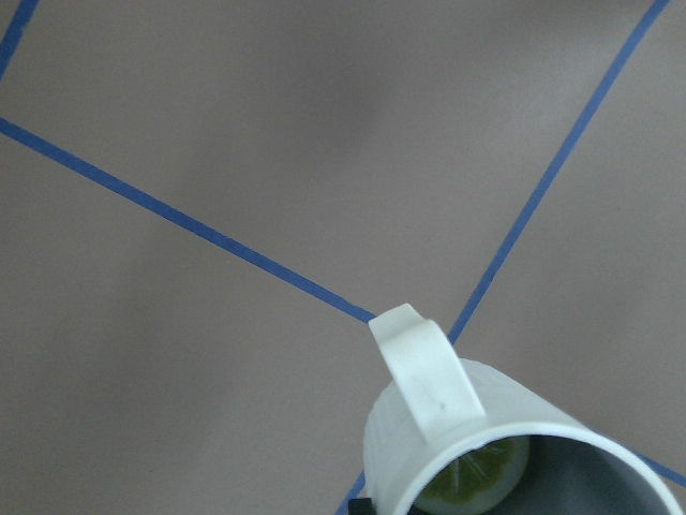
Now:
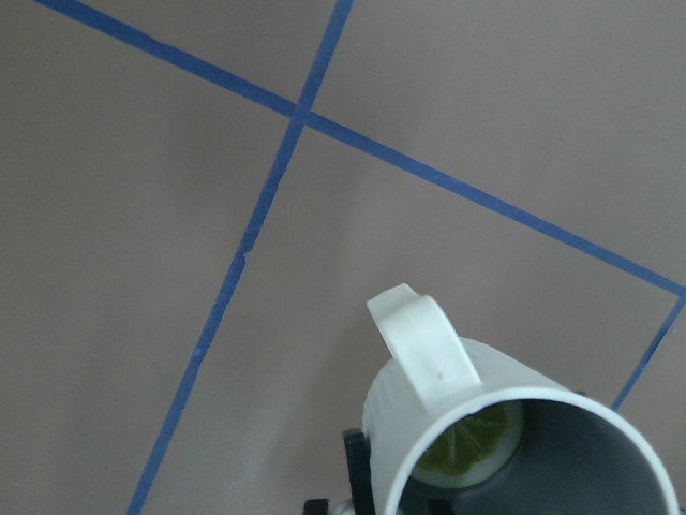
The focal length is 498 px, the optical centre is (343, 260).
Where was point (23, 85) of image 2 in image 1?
[256, 328]
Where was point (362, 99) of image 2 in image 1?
[488, 348]
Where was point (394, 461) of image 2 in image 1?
moved
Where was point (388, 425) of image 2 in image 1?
moved
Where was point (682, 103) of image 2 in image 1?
out of view
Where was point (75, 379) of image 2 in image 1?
out of view
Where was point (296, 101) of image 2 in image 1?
hidden
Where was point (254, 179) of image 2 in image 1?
hidden
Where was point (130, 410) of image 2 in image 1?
out of view
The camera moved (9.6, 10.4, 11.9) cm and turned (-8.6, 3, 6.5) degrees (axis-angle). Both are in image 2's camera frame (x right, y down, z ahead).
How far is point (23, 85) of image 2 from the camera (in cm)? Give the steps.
Same point in image 1: (256, 328)
Lens distortion: small
Without the rotation = (256, 328) rotated by (8.6, -3, -6.5) degrees = (234, 264)
Shift in x = 234 - 23 = 211 px
Pixels from centre = 234 - 343 = -109 px
Depth = (focal length * move right - pixels from centre * move ahead) / shift = (498 * 9.6 - (-109) * 11.9) / 211 = (4780.8 - (-1297.1)) / 211 = 6077.9 / 211 = 28.8 cm
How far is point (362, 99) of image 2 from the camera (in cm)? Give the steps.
Same point in image 1: (488, 348)
Lens distortion: small
Without the rotation = (488, 348) rotated by (8.6, -3, -6.5) degrees = (463, 257)
Shift in y = 257 - 99 = 158 px
Pixels from centre = 257 - 260 = -3 px
Depth = (focal length * move down - pixels from centre * move ahead) / shift = (498 * 10.4 - (-3) * 11.9) / 158 = (5179.2 - (-35.7)) / 158 = 5214.9 / 158 = 33.0 cm
